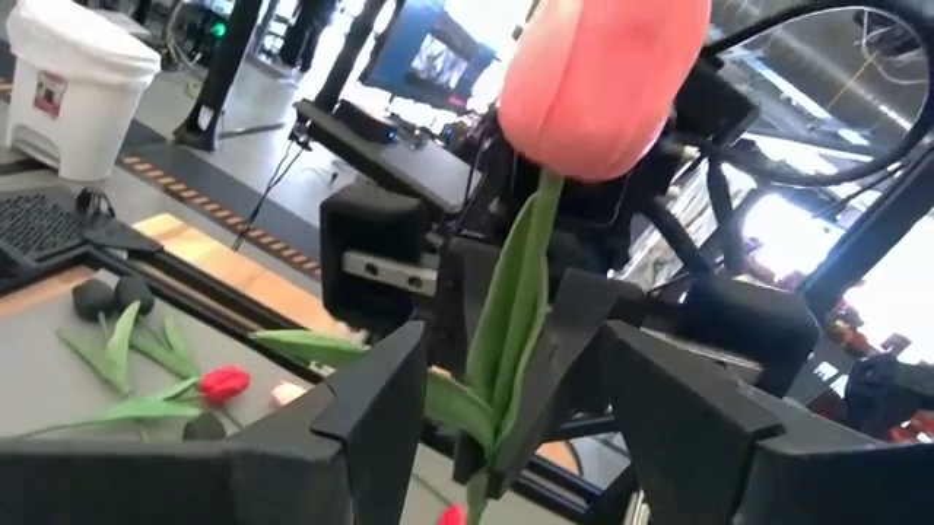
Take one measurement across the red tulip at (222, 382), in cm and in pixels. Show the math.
Real size ≈ 4.3 cm
Opposite edges: (203, 395), (242, 370)
Apparent size = √((242 − 203)² + (395 − 370)²) = 46 px
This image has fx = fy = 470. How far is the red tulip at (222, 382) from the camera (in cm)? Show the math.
Depth = focal length × real size / apparent size = 470 × 4.3 / 46 = 43.9 cm
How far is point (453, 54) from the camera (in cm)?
125.1
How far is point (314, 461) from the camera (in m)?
0.049
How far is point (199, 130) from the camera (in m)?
2.885
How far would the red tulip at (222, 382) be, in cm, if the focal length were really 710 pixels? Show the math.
Depth = focal length × real size / apparent size = 710 × 4.3 / 46 = 66.4 cm
